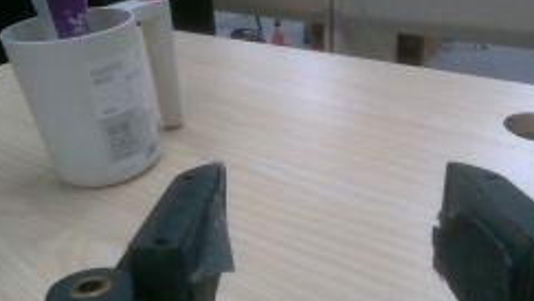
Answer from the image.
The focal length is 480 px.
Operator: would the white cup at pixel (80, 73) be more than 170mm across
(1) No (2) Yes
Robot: 1
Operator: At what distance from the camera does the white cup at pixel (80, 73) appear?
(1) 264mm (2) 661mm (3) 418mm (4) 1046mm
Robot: 1
